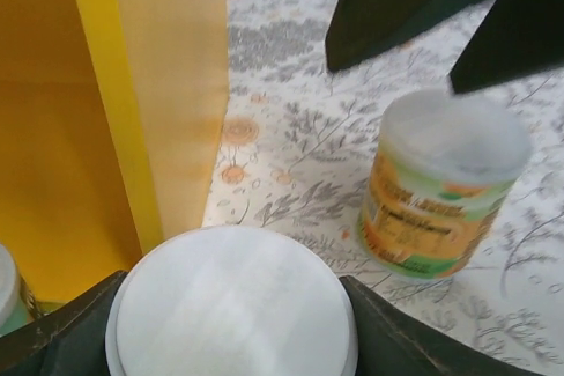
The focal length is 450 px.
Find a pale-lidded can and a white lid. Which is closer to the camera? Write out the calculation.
Pale-lidded can: pixel (451, 156), depth ≈ 21.6 cm
White lid: pixel (232, 341), depth ≈ 11.2 cm
Depths: 11.2 < 21.6
Answer: white lid
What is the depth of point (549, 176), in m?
0.333
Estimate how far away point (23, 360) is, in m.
0.079
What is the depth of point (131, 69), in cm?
14.1
